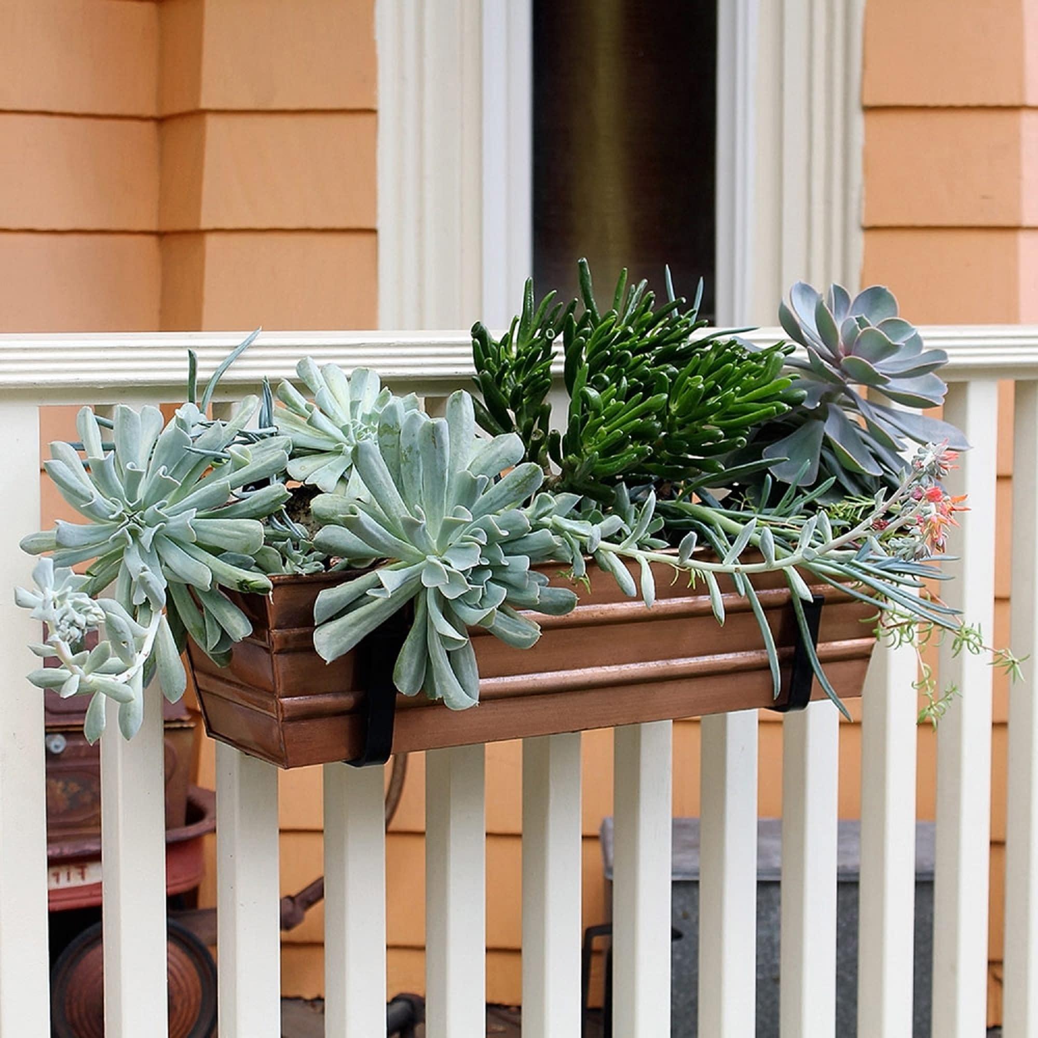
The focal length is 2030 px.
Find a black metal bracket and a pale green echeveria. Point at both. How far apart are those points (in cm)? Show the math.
Black metal bracket: pixel (379, 689), depth ≈ 173.2 cm
Pale green echeveria: pixel (438, 547), depth ≈ 162.7 cm
Offset in the image plane ≈ 13.5 cm
Depth offset = 173.2 − 162.7 = 10.5 cm
Total distance = √(offset in the image plane² + depth offset²) = √(13.5² + 10.5²) = 17.1 cm
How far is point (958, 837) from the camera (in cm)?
229.7
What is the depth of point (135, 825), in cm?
192.4
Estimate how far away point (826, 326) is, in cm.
192.3
